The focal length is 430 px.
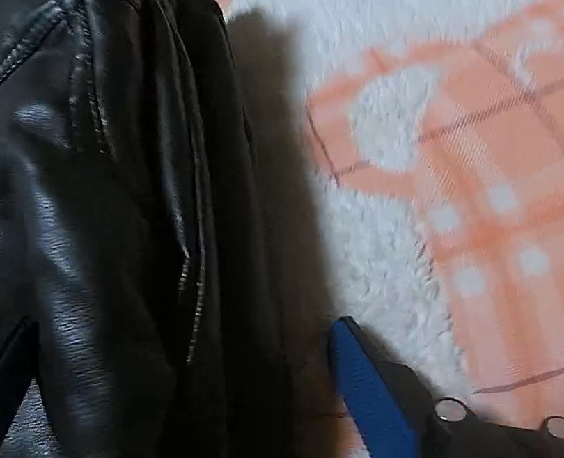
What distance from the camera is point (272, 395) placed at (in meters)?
0.115

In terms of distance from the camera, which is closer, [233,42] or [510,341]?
[510,341]

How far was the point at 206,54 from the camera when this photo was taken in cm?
15.6

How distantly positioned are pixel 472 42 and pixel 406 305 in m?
0.102

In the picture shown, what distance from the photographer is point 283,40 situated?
194 mm

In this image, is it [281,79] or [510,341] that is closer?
[510,341]

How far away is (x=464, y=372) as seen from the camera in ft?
0.341

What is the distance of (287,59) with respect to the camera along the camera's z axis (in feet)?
0.615

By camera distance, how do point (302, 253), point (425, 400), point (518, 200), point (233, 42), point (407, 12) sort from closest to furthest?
point (425, 400), point (518, 200), point (302, 253), point (407, 12), point (233, 42)

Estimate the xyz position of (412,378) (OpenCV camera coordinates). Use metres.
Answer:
(0.031, 0.033, 0.089)

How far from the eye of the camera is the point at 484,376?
101 millimetres

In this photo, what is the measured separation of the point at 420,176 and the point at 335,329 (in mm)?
56

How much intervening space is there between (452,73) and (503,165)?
4.3cm

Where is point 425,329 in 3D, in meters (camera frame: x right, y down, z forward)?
(0.041, 0.028, 0.114)

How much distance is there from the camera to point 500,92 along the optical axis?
131 mm

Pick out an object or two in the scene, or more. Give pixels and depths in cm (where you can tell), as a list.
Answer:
- jacket (76,206)
- blanket (535,142): 11.8 cm

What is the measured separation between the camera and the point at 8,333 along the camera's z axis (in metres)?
0.089

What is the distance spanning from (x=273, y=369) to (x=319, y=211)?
56mm
